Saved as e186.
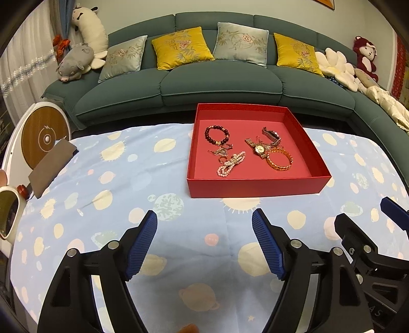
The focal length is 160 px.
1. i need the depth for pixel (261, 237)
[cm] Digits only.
9.1
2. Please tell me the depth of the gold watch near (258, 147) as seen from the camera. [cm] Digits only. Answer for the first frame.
30.8
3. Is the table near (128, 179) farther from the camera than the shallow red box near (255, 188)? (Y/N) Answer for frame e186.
Y
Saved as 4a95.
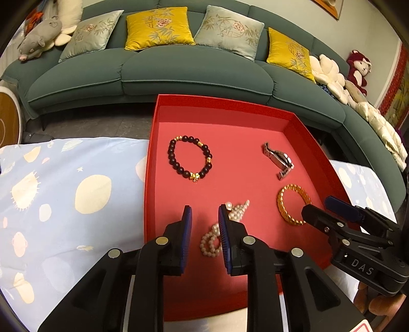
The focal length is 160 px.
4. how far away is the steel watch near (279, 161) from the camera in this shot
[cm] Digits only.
21.5
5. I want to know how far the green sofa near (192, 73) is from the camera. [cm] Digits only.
55.9
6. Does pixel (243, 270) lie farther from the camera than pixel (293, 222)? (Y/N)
N
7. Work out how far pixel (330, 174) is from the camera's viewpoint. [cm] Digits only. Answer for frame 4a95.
17.8
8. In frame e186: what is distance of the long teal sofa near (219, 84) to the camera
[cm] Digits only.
75.9
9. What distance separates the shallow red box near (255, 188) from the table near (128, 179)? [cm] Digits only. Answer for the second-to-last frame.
23.4
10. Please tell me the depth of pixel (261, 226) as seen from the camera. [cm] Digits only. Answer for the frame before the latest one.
9.1
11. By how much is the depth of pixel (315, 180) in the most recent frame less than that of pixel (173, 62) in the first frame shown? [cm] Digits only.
70.5
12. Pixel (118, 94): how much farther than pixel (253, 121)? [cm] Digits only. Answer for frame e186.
38.6
